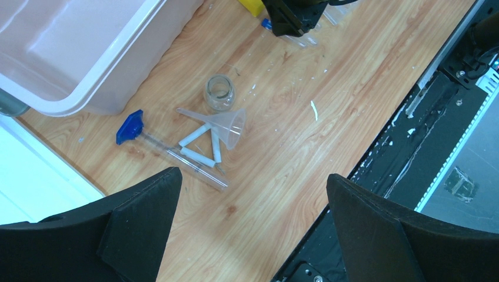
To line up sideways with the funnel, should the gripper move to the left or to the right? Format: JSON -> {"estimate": "left"}
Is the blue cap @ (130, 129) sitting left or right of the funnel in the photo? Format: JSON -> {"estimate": "left"}
